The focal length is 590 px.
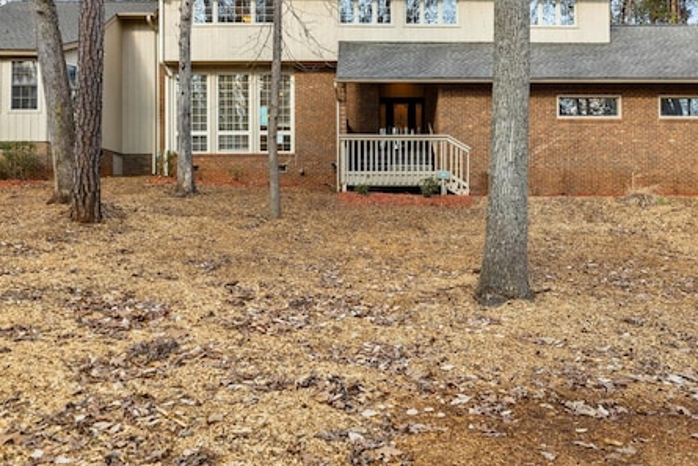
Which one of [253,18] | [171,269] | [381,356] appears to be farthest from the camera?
[253,18]

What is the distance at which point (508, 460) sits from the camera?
2879 millimetres

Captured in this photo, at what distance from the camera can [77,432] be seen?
10.2ft

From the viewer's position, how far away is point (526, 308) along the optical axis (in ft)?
18.0

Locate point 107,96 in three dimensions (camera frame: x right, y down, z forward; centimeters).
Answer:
(-713, -404, 1749)

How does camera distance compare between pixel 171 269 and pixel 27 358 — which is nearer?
pixel 27 358

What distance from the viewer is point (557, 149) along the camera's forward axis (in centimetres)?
1480

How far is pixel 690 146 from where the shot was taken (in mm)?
14543

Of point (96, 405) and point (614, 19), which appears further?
point (614, 19)

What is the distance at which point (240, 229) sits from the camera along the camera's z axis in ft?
30.4

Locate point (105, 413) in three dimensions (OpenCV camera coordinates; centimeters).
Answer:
(-134, 99, 331)

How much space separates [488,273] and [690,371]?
6.55 feet

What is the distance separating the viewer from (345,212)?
1147cm

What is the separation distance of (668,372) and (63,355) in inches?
168

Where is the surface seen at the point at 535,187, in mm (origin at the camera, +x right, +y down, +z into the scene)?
(4816, -1175, 14889)

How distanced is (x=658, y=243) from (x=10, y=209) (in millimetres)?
10408

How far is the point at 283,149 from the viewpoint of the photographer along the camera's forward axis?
17.2m

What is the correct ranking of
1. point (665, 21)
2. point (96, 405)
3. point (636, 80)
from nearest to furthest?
point (96, 405)
point (636, 80)
point (665, 21)

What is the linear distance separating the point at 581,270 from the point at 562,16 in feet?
38.9

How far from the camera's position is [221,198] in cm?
1256

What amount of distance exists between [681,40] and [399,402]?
17.1 meters

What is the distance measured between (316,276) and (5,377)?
3661 millimetres

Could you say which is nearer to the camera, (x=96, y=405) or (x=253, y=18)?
(x=96, y=405)
